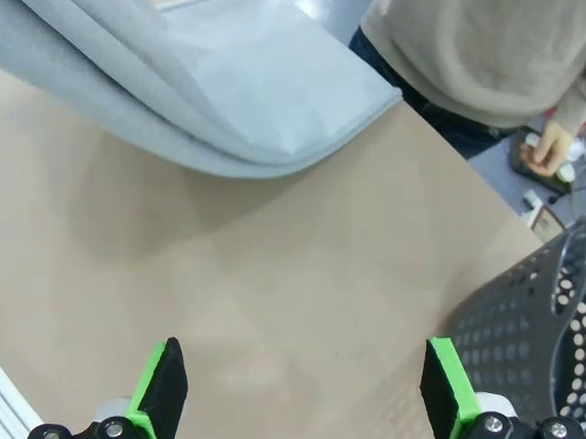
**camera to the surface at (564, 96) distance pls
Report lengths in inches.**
21.6

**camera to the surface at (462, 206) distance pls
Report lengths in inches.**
20.7

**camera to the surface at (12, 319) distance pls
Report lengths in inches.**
14.6

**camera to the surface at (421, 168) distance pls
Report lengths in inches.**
20.9

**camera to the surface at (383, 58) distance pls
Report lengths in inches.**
25.5

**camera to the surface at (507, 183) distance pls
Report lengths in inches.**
66.2

